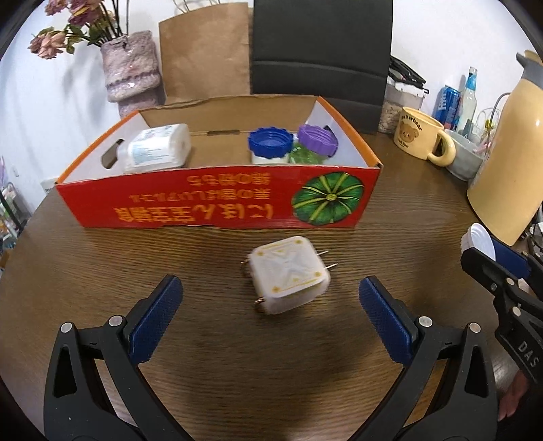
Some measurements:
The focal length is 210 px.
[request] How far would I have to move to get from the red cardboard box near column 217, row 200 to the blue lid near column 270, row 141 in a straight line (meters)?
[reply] 0.110 meters
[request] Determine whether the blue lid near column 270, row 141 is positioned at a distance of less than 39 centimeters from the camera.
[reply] yes
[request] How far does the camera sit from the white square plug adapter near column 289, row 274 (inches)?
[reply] 4.8 inches
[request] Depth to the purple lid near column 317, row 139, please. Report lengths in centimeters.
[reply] 21.6 centimeters
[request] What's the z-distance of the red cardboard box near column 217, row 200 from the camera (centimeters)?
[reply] 16.0 centimeters
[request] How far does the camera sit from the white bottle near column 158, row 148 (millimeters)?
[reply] 198 millimeters
